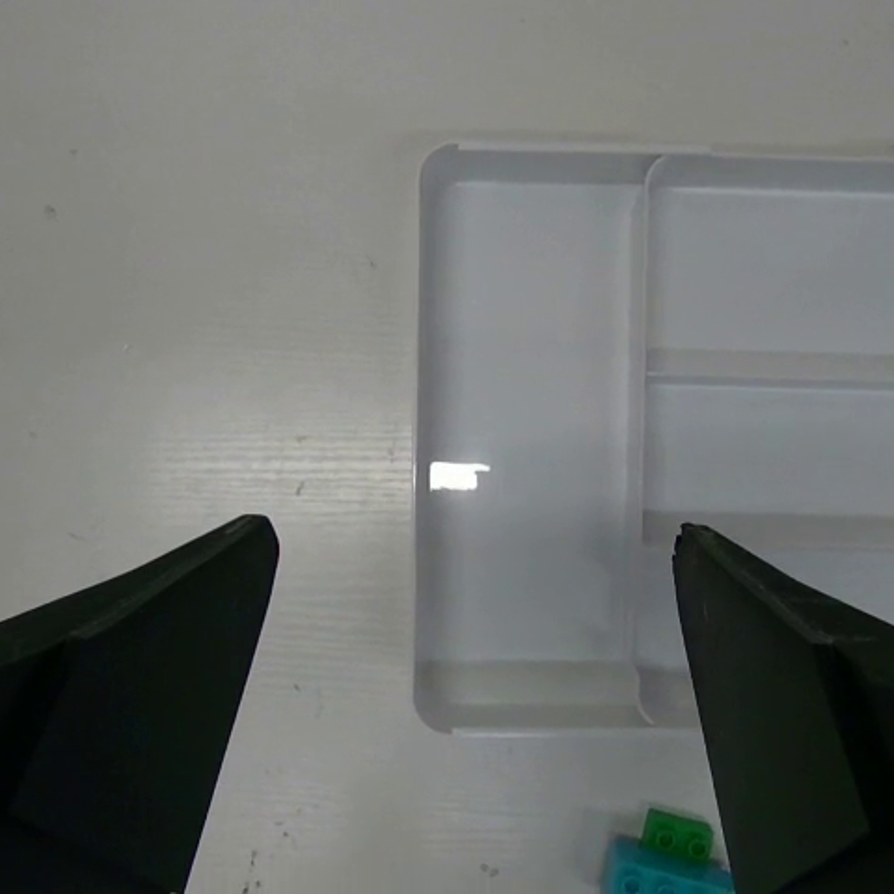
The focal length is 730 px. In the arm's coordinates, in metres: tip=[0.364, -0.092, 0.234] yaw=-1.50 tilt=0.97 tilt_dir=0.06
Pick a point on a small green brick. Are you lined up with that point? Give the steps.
Small green brick: at (669, 833)
Going straight down, the gripper lands at: (479, 524)
Gap right in the picture ≈ 0.093 m
Gap up in the picture ≈ -0.147 m
Picture right, in the arm's axes = (cos(yaw), sin(yaw)) = (cos(-1.50), sin(-1.50)) = (0.071, -0.997)
Picture up, in the arm's axes = (-sin(yaw), cos(yaw)) = (0.997, 0.071)
Move = gap right × picture right + gap up × picture up = 0.093 × (0.071, -0.997) + (-0.147) × (0.997, 0.071) = (-0.140, -0.103) m
Target = tip + move = (0.364, -0.092) + (-0.140, -0.103) = (0.224, -0.195) m
Length of the move = √((-0.140)² + (-0.103)²) = 0.174 m
Lined up (within 0.02 m)? 0.174 ≥ 0.02, so no
